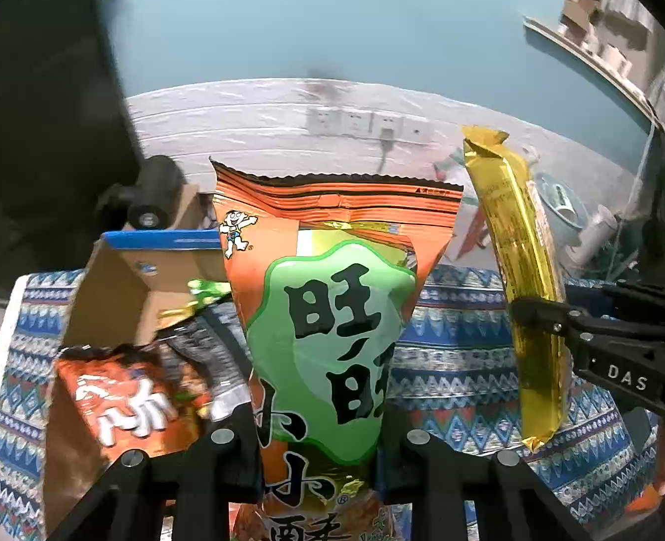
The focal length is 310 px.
(1) How far from the camera would you say point (497, 399) is?
Solution: 30.2cm
(2) For point (331, 374) and point (230, 85), whose distance to the camera is larger?
Solution: Point (230, 85)
(3) Which one is farther, camera-wise: point (470, 419) or point (258, 513)?
Solution: Point (470, 419)
(4) farther from camera: point (336, 472) or point (213, 181)?
Solution: Point (213, 181)
(5) Can you measure point (331, 374) to point (470, 419)?
Solution: 29.6cm
(6) Estimate how far point (230, 85) lies from point (336, 472) in the physical scene.
Solution: 81.7cm
